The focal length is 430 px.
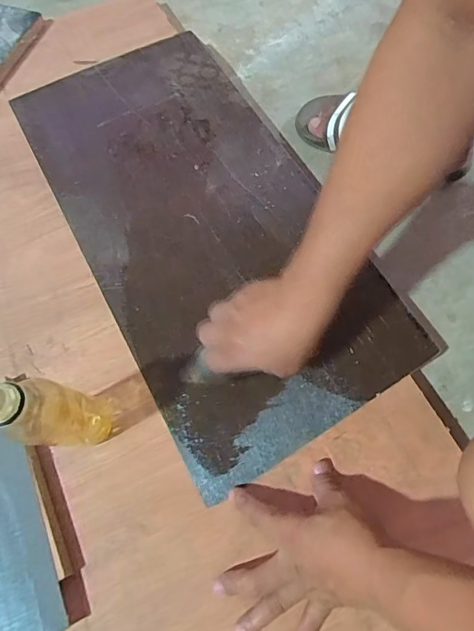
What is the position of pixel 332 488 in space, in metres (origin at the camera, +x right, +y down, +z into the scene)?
(0.093, 0.162, 0.425)

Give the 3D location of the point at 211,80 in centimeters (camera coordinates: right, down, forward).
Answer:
(-3.9, -37.1, 64.2)

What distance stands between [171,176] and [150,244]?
0.346 ft

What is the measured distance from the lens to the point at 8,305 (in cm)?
55.6

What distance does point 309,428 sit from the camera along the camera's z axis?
473 millimetres

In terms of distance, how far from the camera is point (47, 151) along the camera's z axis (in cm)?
63.3

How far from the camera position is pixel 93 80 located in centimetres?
65.8

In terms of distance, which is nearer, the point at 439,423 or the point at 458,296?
the point at 439,423

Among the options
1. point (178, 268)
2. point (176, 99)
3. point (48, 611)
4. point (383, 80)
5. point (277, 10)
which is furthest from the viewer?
point (277, 10)

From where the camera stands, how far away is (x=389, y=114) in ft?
0.91

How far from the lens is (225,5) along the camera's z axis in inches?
30.29

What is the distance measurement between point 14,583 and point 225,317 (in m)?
0.30

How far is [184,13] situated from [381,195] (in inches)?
27.33

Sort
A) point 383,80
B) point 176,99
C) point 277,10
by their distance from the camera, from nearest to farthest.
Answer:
point 383,80, point 176,99, point 277,10

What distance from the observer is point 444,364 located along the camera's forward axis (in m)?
0.53

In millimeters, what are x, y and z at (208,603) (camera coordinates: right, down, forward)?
(-24, 262, 436)

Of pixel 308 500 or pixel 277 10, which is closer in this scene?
pixel 308 500

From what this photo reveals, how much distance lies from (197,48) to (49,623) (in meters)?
0.75

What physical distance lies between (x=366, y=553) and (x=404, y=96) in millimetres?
349

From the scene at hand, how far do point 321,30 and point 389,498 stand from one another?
756mm

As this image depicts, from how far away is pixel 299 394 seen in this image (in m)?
0.49

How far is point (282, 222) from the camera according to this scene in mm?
557
